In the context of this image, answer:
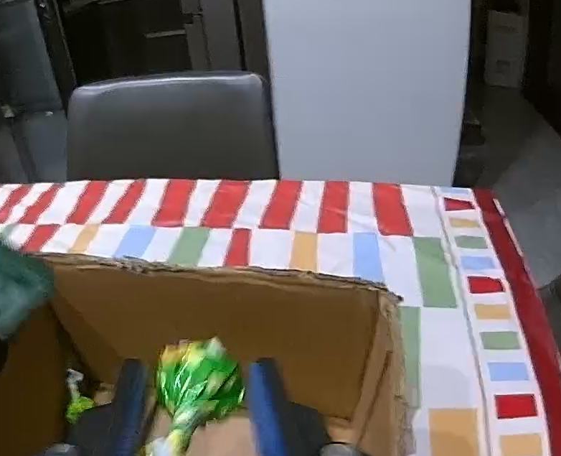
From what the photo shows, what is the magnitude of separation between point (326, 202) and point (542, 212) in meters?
1.684

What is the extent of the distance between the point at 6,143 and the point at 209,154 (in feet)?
4.744

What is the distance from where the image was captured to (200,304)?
0.834 feet

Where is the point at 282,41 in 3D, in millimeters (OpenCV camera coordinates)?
(21, -535, 1199)

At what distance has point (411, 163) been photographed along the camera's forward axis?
1.394 meters

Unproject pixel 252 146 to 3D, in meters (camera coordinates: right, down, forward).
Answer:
(-0.041, -0.128, 0.685)

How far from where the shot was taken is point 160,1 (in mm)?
2909

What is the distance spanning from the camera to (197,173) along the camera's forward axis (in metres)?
0.701

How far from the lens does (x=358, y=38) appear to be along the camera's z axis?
1.168m

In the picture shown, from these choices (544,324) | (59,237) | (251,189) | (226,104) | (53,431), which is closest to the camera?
(53,431)

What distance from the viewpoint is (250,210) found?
1.801 feet

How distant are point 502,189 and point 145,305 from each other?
6.695 feet

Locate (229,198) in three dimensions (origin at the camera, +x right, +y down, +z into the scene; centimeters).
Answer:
(-6.6, -3.8, 57.0)

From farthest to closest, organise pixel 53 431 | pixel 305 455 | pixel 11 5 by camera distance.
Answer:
pixel 11 5 → pixel 53 431 → pixel 305 455

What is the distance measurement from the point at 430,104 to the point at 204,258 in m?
1.043

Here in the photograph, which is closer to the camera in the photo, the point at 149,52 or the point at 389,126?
the point at 389,126

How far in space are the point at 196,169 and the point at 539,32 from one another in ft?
10.020

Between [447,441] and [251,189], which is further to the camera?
[251,189]

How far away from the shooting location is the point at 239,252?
1.588ft

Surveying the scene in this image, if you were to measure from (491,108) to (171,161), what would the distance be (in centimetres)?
269.6

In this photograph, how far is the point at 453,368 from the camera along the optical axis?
1.150 feet

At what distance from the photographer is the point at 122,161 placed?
70.9cm

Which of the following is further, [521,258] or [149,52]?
[149,52]
